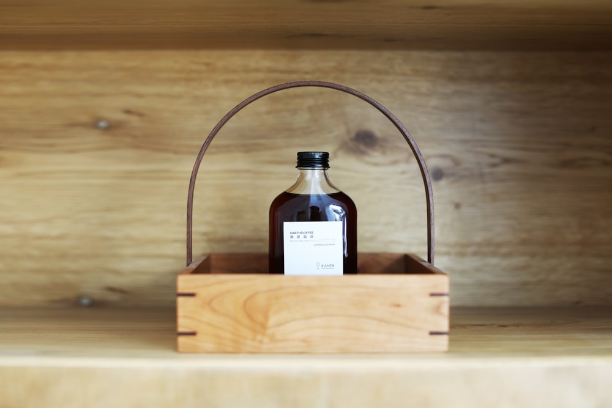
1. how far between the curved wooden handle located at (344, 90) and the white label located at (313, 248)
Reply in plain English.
About 14.2 centimeters, straight-line.
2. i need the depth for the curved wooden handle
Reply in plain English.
I'd say 64.0 centimeters.
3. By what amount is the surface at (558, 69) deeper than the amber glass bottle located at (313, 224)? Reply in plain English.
Estimated 12.9 centimeters.
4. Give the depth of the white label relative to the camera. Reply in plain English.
About 62.4 centimeters from the camera.
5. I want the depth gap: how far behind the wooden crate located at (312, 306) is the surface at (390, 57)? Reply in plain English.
Around 17.2 centimeters, I think.
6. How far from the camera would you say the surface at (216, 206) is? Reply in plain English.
Around 76.0 centimeters.
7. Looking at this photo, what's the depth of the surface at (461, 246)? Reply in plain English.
Somewhere near 75.8 centimeters.
